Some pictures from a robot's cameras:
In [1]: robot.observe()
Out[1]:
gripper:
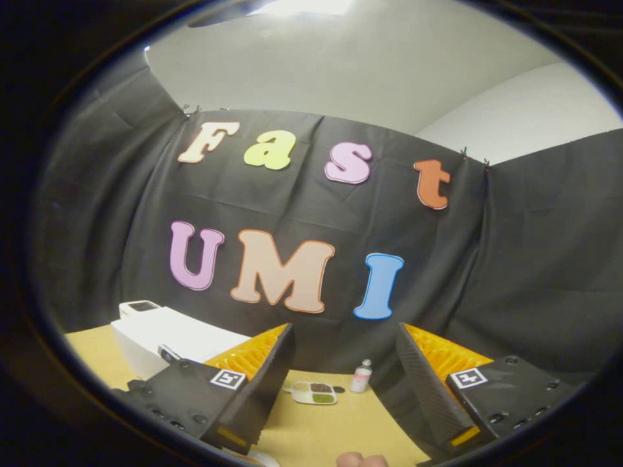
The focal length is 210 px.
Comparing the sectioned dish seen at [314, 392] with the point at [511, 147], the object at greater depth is the point at [511, 147].
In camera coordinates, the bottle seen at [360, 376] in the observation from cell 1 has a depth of 57.3 centimetres.
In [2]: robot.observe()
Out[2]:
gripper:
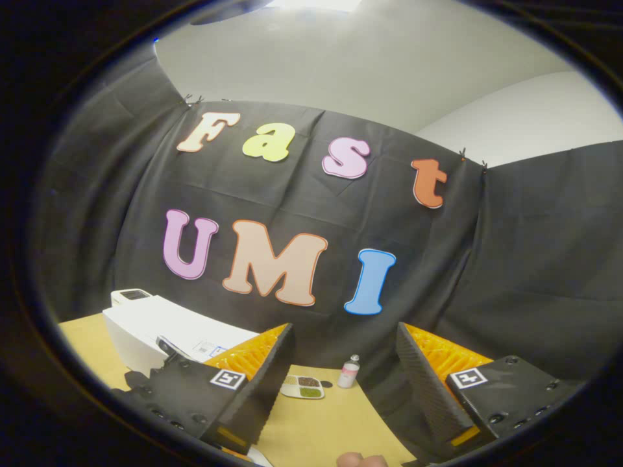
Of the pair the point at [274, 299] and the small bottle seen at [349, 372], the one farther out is the point at [274, 299].
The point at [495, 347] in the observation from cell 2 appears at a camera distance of 37.8 centimetres.
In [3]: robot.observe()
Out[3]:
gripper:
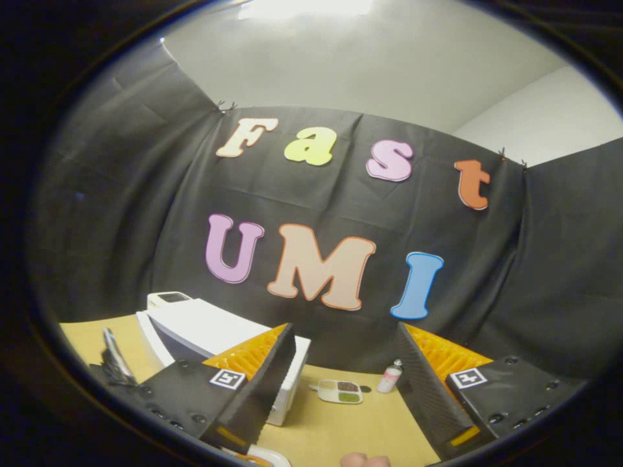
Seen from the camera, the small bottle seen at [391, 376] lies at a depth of 53.1 centimetres.
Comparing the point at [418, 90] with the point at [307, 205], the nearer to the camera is the point at [307, 205].
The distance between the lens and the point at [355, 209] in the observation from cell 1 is 84.4 centimetres.
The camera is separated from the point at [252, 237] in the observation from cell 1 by 81.3 centimetres.
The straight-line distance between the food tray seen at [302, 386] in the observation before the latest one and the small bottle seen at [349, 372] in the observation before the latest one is 18.9 centimetres.
